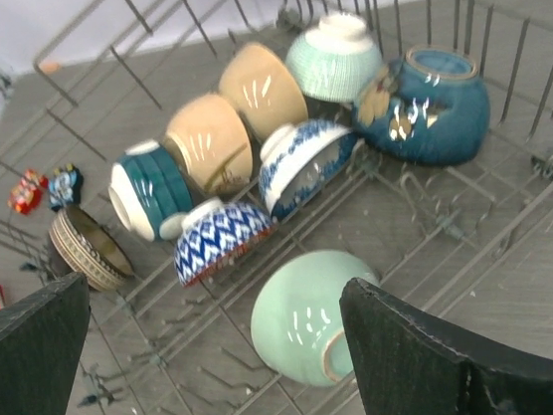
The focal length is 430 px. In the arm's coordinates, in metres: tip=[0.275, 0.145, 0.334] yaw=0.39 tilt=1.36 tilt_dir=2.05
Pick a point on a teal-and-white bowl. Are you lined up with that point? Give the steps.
Teal-and-white bowl: pixel (334, 59)
Going straight down, the gripper lands at: (326, 371)
Offset right in the image ≈ 0.042 m
Offset up in the image ≈ 0.307 m
Image right, in the arm's axes = (cos(yaw), sin(yaw)) = (cos(0.39), sin(0.39)) = (0.925, 0.380)
Image up, in the arm's axes = (-sin(yaw), cos(yaw)) = (-0.380, 0.925)
Move = offset right × image right + offset up × image up = 0.042 × (0.925, 0.380) + 0.307 × (-0.380, 0.925) = (-0.078, 0.300) m
Target = tip + move = (0.275, 0.145) + (-0.078, 0.300) = (0.197, 0.445) m
Length of the move = √((-0.078)² + 0.300²) = 0.310 m
Lined up (within 0.02 m)? 0.310 ≥ 0.02, so no
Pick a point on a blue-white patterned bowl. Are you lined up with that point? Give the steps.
Blue-white patterned bowl: pixel (229, 226)
Going straight down, the gripper lands at: (326, 371)
Offset right in the image ≈ -0.073 m
Offset up in the image ≈ 0.132 m
Image right, in the arm's axes = (cos(yaw), sin(yaw)) = (cos(0.39), sin(0.39)) = (0.925, 0.380)
Image up, in the arm's axes = (-sin(yaw), cos(yaw)) = (-0.380, 0.925)
Move = offset right × image right + offset up × image up = -0.073 × (0.925, 0.380) + 0.132 × (-0.380, 0.925) = (-0.118, 0.094) m
Target = tip + move = (0.275, 0.145) + (-0.118, 0.094) = (0.157, 0.239) m
Length of the move = √((-0.118)² + 0.094²) = 0.151 m
Lined up (within 0.02 m)? 0.151 ≥ 0.02, so no
